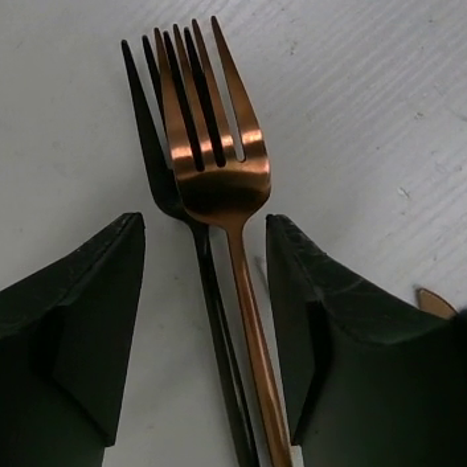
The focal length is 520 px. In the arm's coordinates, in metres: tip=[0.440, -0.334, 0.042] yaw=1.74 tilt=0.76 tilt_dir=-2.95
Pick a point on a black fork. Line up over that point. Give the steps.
Black fork: at (162, 184)
Where the gripper would land: (200, 224)
Offset right in the picture ≈ -0.013 m
Offset up in the picture ≈ 0.009 m
Picture right, in the arm's axes = (cos(yaw), sin(yaw)) = (cos(1.74), sin(1.74)) = (-0.168, 0.986)
Picture up, in the arm's axes = (-sin(yaw), cos(yaw)) = (-0.986, -0.168)
Move = offset right * picture right + offset up * picture up = -0.013 * (-0.168, 0.986) + 0.009 * (-0.986, -0.168) = (-0.007, -0.014) m
New position = tip + move = (0.440, -0.334) + (-0.007, -0.014) = (0.433, -0.348) m
Length of the move = sqrt((-0.007)^2 + (-0.014)^2) = 0.016 m
Lined up to begin with (within 0.02 m)? 0.016 < 0.02, so yes
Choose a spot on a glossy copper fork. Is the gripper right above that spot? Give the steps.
Glossy copper fork: at (224, 187)
Where the gripper would land: (200, 224)
Offset right in the picture ≈ 0.007 m
Offset up in the picture ≈ 0.011 m
Picture right, in the arm's axes = (cos(yaw), sin(yaw)) = (cos(1.74), sin(1.74)) = (-0.168, 0.986)
Picture up, in the arm's axes = (-sin(yaw), cos(yaw)) = (-0.986, -0.168)
Move = offset right * picture right + offset up * picture up = 0.007 * (-0.168, 0.986) + 0.011 * (-0.986, -0.168) = (-0.012, 0.005) m
New position = tip + move = (0.440, -0.334) + (-0.012, 0.005) = (0.428, -0.329) m
Length of the move = sqrt((-0.012)^2 + 0.005^2) = 0.013 m
Lined up (within 0.02 m)? 0.013 < 0.02, so yes
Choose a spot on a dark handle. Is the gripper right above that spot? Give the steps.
Dark handle: at (226, 363)
Where the gripper would land: (200, 224)
Offset right in the picture ≈ 0.007 m
Offset up in the picture ≈ -0.054 m
Picture right, in the arm's axes = (cos(yaw), sin(yaw)) = (cos(1.74), sin(1.74)) = (-0.168, 0.986)
Picture up, in the arm's axes = (-sin(yaw), cos(yaw)) = (-0.986, -0.168)
Move = offset right * picture right + offset up * picture up = 0.007 * (-0.168, 0.986) + (-0.054) * (-0.986, -0.168) = (0.052, 0.016) m
New position = tip + move = (0.440, -0.334) + (0.052, 0.016) = (0.492, -0.318) m
Length of the move = sqrt(0.052^2 + 0.016^2) = 0.054 m
Lined up (within 0.02 m)? 0.054 >= 0.02, so no
